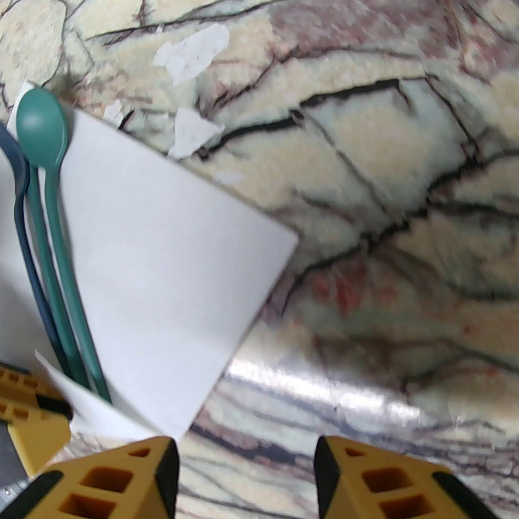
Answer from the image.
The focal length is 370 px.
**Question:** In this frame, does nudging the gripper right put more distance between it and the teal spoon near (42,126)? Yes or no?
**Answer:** yes

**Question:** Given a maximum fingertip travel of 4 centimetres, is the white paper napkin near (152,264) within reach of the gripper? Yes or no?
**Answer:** no

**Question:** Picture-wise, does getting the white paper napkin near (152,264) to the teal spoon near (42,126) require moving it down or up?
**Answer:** up

